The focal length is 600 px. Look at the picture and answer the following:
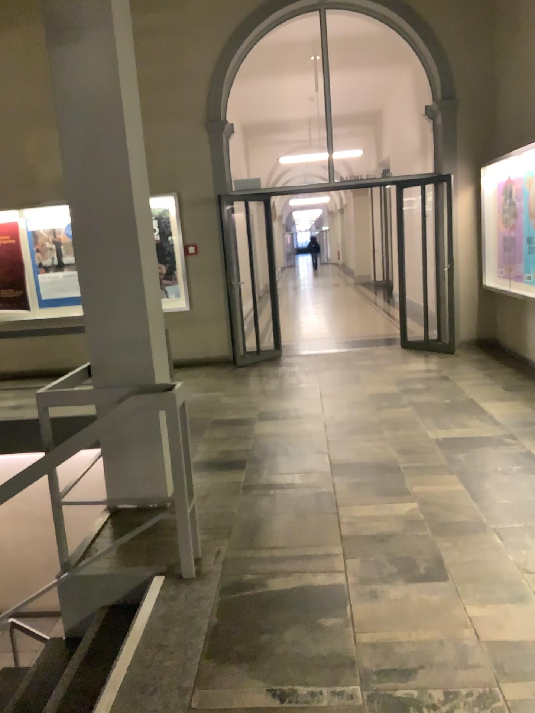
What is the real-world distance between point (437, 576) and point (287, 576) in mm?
669

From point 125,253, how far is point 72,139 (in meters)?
0.67

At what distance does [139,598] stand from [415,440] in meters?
2.32

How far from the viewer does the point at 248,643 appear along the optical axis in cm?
230

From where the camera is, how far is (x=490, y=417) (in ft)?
15.5

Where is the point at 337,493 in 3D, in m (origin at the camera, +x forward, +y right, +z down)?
(3.57, 0.43, 0.87)

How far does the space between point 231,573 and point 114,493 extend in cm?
106

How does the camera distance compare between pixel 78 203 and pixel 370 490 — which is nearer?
pixel 78 203

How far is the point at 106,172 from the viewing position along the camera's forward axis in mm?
3291

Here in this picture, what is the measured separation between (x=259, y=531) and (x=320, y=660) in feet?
3.40

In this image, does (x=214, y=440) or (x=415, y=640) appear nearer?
(x=415, y=640)

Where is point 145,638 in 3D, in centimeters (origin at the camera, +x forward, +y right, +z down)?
(238, -49, 116)

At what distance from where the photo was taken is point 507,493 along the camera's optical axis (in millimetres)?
3400

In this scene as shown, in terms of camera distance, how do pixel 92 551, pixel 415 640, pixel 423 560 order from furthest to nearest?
pixel 92 551 > pixel 423 560 > pixel 415 640

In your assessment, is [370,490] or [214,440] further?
[214,440]

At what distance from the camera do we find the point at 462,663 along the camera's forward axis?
2.10 meters

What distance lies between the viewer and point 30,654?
2936 millimetres

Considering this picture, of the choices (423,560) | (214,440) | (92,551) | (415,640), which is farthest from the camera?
(214,440)

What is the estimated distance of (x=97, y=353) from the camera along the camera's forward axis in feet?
11.4

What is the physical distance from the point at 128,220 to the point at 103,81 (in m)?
0.74

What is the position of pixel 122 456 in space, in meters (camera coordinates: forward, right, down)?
(3.50, -0.85, 0.64)

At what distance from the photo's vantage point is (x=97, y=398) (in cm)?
286

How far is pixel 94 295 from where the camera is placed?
341cm
